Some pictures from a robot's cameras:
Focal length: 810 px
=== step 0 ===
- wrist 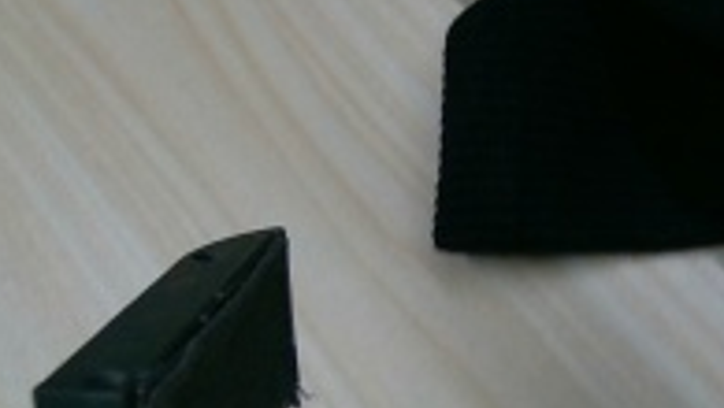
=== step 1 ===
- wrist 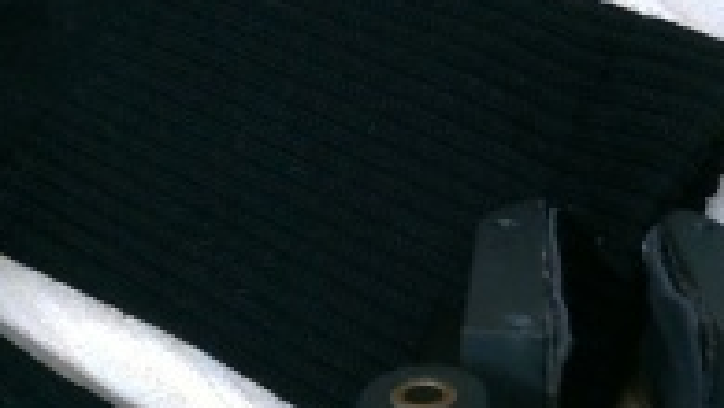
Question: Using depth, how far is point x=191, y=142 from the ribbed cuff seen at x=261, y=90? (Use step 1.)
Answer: 12 millimetres

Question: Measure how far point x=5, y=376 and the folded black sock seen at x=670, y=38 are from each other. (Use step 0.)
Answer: 177 millimetres

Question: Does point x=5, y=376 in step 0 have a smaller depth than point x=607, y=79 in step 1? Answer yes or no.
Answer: no

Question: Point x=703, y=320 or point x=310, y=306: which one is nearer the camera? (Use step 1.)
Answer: point x=703, y=320

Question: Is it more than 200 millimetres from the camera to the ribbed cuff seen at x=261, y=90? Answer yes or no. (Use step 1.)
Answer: no

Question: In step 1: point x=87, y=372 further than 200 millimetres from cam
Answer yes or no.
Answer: no

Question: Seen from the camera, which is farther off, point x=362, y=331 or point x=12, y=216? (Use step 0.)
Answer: point x=12, y=216

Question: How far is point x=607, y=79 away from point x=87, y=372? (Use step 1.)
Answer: 79 millimetres

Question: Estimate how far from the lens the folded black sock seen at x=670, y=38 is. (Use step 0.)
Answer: 183 millimetres

